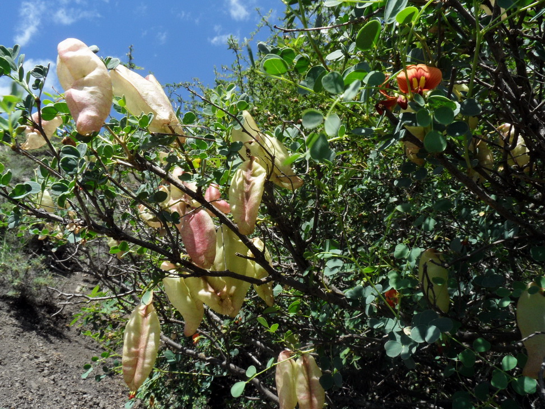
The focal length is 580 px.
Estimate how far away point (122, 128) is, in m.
0.267
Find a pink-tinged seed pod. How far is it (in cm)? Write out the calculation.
Location: (140, 345)
Edges: (133, 390), (150, 297)
Apparent span = √((150 - 133)² + (390 - 297)²) = 95 px
True span ≈ 5.1 cm
Distance = focal length · true span / apparent span = 580 · 5.1 / 95 = 31.1 cm
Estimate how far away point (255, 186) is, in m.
0.265
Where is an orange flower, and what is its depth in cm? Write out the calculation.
Location: (419, 79)
Edges: (397, 83), (442, 74)
Apparent span = √((442 - 397)² + (83 - 74)²) = 46 px
True span ≈ 1.8 cm
Distance = focal length · true span / apparent span = 580 · 1.8 / 46 = 22.7 cm
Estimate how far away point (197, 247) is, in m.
0.285
